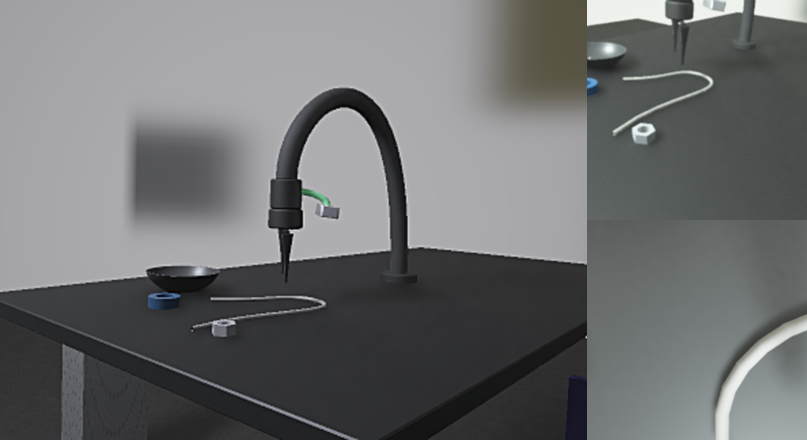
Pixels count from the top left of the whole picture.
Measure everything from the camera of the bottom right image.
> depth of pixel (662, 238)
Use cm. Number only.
16.2
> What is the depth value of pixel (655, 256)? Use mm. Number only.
163
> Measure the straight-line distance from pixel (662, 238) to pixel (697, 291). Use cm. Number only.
3.0
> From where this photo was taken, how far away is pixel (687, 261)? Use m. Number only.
0.162
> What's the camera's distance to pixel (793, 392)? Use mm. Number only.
164
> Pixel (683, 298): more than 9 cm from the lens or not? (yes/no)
yes
